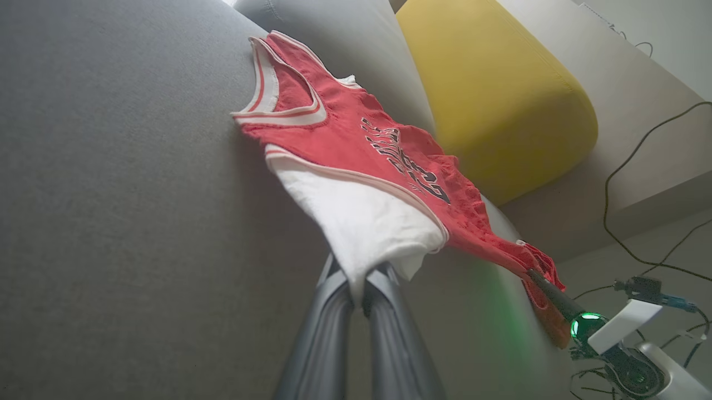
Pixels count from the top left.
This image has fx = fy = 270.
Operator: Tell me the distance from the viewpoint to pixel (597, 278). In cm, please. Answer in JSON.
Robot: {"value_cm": 79.4}
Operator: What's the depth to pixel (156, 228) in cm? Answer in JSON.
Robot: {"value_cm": 15.1}
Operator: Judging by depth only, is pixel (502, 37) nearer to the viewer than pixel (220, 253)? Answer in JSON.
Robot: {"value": false}
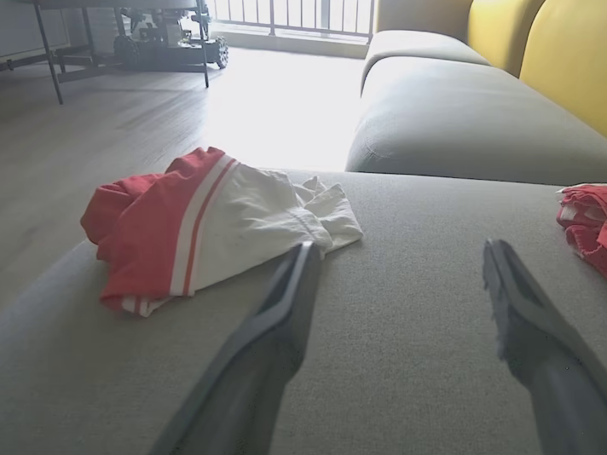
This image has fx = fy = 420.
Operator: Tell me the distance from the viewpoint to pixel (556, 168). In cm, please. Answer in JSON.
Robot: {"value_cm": 67.0}
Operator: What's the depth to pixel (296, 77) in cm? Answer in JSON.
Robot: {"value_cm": 293.5}
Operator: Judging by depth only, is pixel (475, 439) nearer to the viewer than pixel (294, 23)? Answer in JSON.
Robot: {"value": true}
